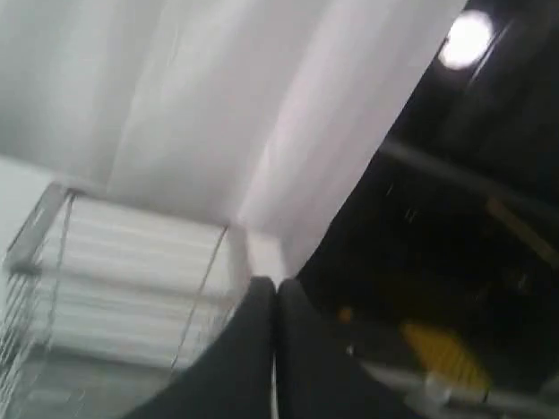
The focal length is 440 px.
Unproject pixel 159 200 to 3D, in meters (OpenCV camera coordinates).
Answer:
(-0.214, -0.017, 0.784)

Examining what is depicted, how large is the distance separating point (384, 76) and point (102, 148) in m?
0.482

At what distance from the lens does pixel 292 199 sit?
80.4 centimetres

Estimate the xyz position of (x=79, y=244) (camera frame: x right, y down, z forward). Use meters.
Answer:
(-0.274, 0.048, 0.610)

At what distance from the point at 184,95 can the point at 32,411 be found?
18.11 inches

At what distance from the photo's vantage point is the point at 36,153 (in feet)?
2.422

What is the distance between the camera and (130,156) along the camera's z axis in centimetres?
74.0

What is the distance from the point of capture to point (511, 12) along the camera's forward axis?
4.532ft

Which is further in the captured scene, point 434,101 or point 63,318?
point 434,101

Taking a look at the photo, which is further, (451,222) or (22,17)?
(451,222)

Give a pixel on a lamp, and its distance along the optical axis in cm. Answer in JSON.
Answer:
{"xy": [466, 38], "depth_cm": 140.0}

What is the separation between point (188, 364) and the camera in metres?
0.512

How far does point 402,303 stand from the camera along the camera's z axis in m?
1.809

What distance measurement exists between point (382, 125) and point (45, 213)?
21.61 inches

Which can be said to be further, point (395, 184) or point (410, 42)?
point (395, 184)

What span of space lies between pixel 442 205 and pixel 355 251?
1.163 ft

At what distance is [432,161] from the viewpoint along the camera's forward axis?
1513 mm

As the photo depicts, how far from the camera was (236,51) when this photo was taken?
2.182 feet
